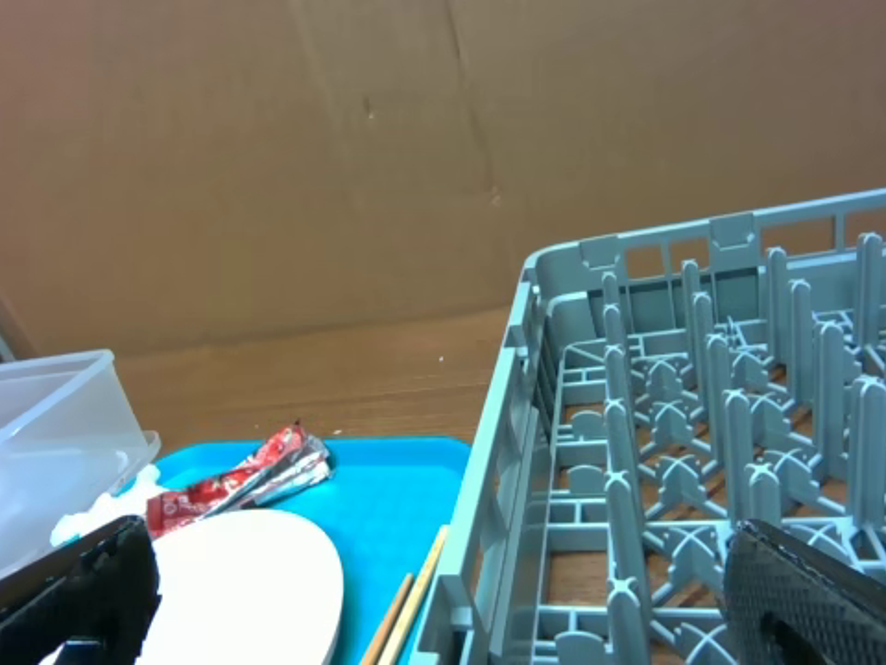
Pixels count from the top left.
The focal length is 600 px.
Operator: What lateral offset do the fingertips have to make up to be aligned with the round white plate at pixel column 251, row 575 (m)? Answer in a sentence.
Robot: Laterally, the round white plate at pixel column 251, row 575 lies away from the gripper tips by 0.113 meters left.
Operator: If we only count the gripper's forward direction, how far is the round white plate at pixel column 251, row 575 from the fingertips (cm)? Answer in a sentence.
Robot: The approach-axis offset between the TCP and the round white plate at pixel column 251, row 575 is 19.3 centimeters.
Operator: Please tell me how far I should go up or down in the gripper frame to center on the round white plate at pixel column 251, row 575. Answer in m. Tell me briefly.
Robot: Move the gripper 0.212 meters down.
